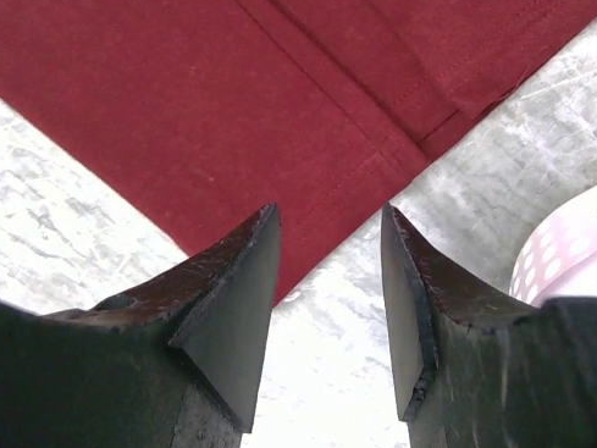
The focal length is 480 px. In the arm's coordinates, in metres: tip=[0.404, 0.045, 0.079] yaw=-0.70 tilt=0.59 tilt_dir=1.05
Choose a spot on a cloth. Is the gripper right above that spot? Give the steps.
Cloth: at (236, 40)
Going straight down, the gripper lands at: (352, 156)
Offset right in the picture ≈ -0.048 m
Offset up in the picture ≈ 0.050 m
Picture right, in the arm's axes = (cos(yaw), sin(yaw)) = (cos(-0.70), sin(-0.70)) = (0.765, -0.644)
Picture up, in the arm's axes = (-sin(yaw), cos(yaw)) = (0.644, 0.765)
Move = offset right × picture right + offset up × picture up = -0.048 × (0.765, -0.644) + 0.050 × (0.644, 0.765) = (-0.005, 0.069) m
New position = tip + move = (0.404, 0.045) + (-0.005, 0.069) = (0.399, 0.114) m
Distance to move = √((-0.005)² + 0.069²) = 0.069 m
Lined up (within 0.02 m)? 0.069 ≥ 0.02, so no
